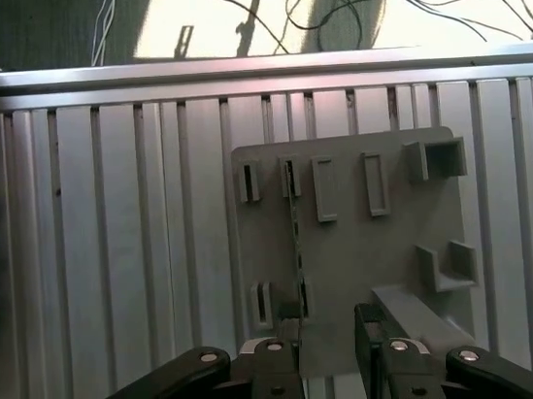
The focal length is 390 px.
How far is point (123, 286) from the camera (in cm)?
35.1
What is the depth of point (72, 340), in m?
0.348
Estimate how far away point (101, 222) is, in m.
0.356
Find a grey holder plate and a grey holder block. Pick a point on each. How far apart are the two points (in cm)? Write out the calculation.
Grey holder plate: at (378, 194), depth: about 34.5 cm
Grey holder block: at (453, 272), depth: about 34.4 cm
Difference in the image plane: about 9.8 cm
Depth difference = 34.5 - 34.4 = 0.1 cm
Straight-line distance = sqrt(difference in the image plane^2 + depth difference^2) = sqrt(9.8^2 + 0.1^2) = 9.8 cm
